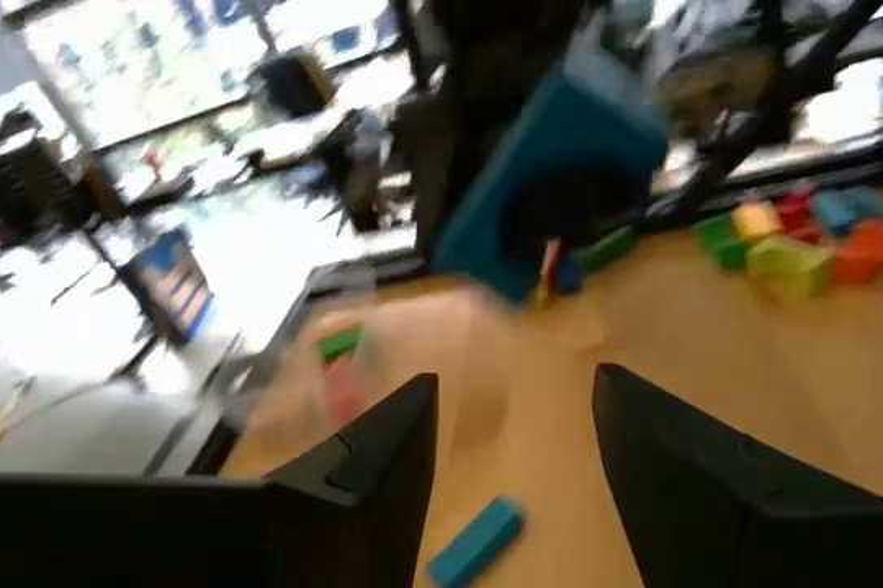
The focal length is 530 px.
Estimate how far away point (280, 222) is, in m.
3.642
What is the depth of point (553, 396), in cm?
47.1
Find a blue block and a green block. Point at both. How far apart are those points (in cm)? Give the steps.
Blue block: pixel (488, 533), depth ≈ 36.3 cm
Green block: pixel (612, 247), depth ≈ 60.8 cm
Difference across the image ≈ 27.4 cm
Depth difference = 60.8 - 36.3 = 24.5 cm
Distance = √(difference across the image² + depth difference²) = √(27.4² + 24.5²) = 36.8 cm
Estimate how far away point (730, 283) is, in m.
0.519
